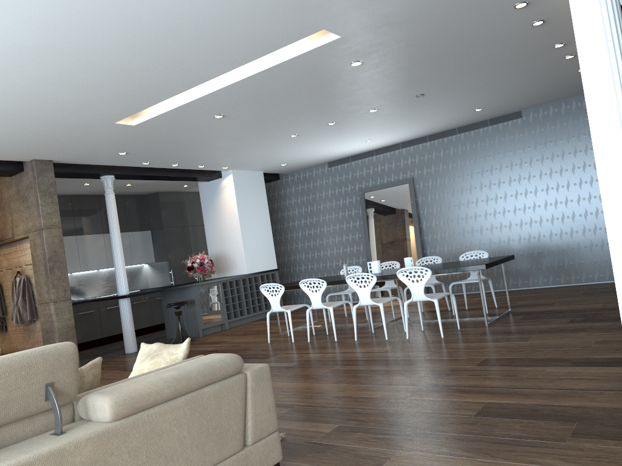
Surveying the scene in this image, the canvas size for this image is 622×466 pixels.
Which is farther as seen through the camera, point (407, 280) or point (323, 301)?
point (323, 301)

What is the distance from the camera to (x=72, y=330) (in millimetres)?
7470

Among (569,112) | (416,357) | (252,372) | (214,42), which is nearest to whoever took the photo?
(252,372)

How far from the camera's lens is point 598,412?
3.12 meters

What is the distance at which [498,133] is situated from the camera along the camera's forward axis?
30.4 feet

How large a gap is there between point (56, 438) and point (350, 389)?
2.70 m

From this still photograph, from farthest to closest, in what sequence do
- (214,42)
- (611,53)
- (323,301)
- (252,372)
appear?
(323,301) > (214,42) > (252,372) > (611,53)

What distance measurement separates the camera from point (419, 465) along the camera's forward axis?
277 centimetres

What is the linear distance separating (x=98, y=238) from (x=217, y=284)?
2970 mm

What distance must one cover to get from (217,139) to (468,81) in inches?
141

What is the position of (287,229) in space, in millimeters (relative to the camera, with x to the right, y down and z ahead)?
(-526, -75, 12113)

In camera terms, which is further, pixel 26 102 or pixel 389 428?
pixel 26 102

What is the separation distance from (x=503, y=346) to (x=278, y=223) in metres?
7.68

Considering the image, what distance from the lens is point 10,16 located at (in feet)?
11.6

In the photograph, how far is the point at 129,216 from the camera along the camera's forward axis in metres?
11.6

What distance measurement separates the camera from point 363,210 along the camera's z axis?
1085 cm

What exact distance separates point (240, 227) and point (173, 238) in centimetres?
227

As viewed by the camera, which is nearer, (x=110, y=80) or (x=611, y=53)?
(x=611, y=53)

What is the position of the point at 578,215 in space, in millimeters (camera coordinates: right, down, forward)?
(4287, -287, 8631)

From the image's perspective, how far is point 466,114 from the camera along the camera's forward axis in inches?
345

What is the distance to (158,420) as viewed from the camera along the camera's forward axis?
7.80ft

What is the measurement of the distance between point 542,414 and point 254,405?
1.73 metres

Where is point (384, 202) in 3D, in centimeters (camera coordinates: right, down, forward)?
(145, -60, 1060)
